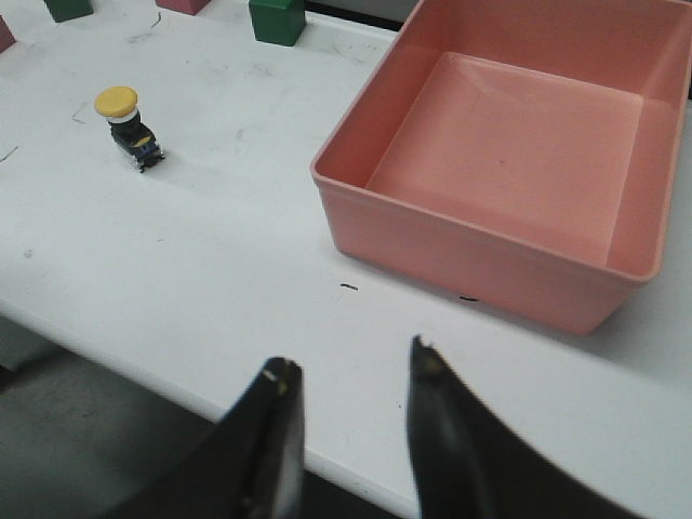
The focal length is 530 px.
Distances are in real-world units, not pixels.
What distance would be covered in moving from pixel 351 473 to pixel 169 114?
417 mm

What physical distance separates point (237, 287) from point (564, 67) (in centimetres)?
41.0

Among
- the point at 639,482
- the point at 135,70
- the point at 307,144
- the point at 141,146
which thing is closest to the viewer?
the point at 639,482

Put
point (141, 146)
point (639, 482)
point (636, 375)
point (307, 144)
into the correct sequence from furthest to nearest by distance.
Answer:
point (307, 144), point (141, 146), point (636, 375), point (639, 482)

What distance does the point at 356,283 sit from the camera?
0.45m

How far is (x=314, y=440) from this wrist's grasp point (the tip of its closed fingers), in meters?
0.28

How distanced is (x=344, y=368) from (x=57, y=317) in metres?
0.24

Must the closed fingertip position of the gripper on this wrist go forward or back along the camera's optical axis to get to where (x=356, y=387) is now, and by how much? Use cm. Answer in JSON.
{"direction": "forward", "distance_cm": 27.8}

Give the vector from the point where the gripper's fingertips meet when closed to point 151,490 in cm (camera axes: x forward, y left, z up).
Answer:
(-4.9, 2.7, 0.1)

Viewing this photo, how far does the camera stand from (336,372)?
0.40 meters

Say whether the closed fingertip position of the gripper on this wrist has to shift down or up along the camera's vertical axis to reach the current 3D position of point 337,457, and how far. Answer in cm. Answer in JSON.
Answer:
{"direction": "down", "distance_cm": 11.3}

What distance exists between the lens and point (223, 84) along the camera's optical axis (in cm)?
60.5

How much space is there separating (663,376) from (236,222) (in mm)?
364

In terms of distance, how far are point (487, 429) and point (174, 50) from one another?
66.5 cm

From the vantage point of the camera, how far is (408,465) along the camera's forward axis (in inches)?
14.24

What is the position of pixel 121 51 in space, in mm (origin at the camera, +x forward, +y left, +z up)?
(649, 267, 236)

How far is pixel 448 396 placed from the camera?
90 mm

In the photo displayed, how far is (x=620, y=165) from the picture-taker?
0.50 meters

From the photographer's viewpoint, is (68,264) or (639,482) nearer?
(639,482)

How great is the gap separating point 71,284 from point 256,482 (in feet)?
1.46

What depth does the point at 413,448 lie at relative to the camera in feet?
0.35

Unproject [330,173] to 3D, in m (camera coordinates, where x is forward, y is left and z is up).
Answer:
(0.419, 0.010, 0.058)

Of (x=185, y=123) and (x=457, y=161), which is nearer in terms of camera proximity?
(x=457, y=161)

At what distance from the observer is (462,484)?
0.07 m

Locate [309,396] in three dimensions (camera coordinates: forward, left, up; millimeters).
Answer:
(392, 24, -110)

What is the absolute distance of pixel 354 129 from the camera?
436 millimetres

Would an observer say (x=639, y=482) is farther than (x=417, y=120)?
No
